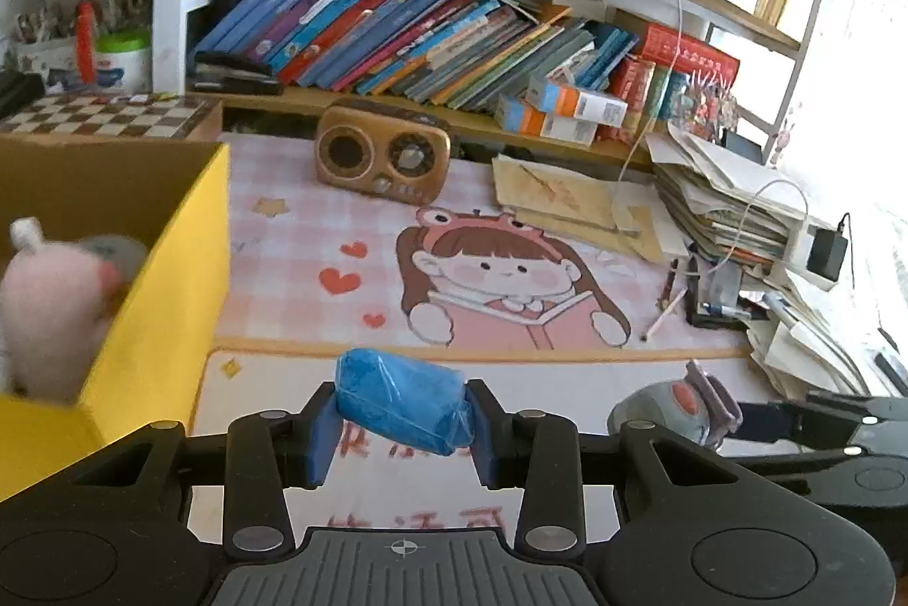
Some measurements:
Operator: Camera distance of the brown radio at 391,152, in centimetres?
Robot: 49.0 centimetres or so.
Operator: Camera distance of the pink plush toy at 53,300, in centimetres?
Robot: 18.9 centimetres or so.
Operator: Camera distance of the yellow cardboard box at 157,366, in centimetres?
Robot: 20.1 centimetres or so.
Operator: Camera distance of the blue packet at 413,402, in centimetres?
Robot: 13.2 centimetres or so.
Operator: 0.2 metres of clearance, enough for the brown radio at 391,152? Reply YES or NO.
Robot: YES
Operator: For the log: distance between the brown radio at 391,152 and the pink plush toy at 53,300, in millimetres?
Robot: Estimated: 361 millimetres.
